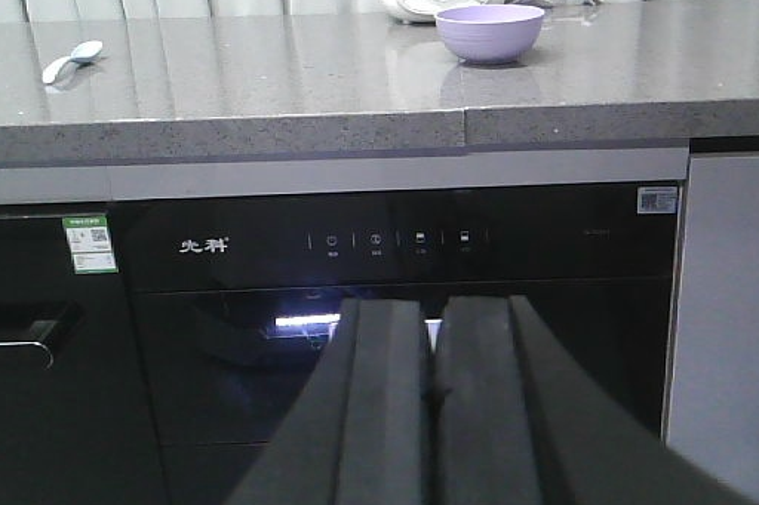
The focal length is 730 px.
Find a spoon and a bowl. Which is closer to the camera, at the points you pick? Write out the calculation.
Spoon: at (76, 57), depth ~ 94.9 cm
Bowl: at (491, 33), depth ~ 84.3 cm
Depths: 84.3 < 94.9
Answer: bowl
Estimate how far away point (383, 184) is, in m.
0.762
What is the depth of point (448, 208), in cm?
77.4
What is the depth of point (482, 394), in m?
0.090
